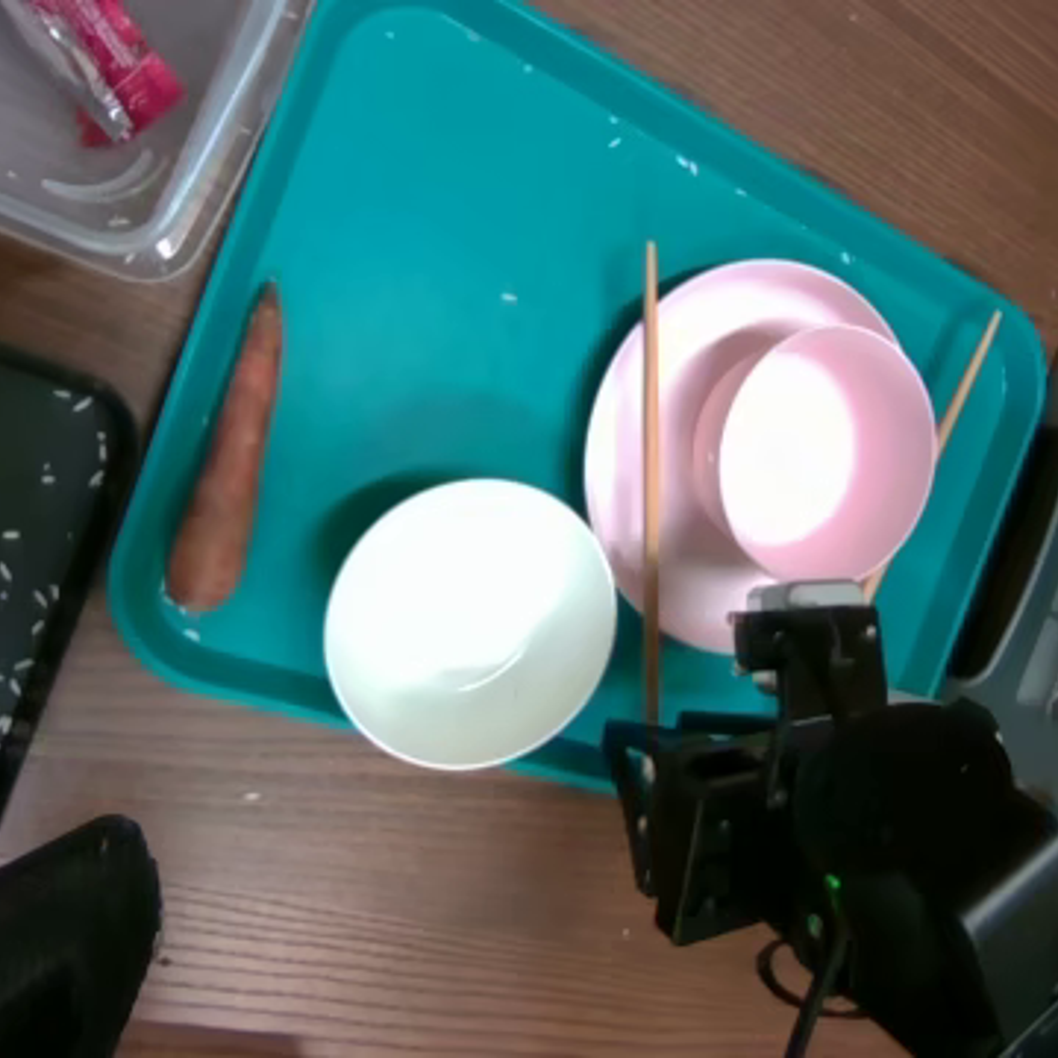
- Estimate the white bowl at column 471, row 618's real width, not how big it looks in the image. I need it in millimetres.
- I'd say 118 millimetres.
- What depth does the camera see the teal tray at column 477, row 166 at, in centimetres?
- It's roughly 39.5 centimetres from the lens.
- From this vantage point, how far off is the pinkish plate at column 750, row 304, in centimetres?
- It's about 44.4 centimetres away.
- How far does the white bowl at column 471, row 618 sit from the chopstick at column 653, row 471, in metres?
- Roughly 0.102 metres.
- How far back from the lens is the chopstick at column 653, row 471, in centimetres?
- Around 42.2 centimetres.
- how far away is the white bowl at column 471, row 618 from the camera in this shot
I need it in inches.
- Maybe 16.0 inches.
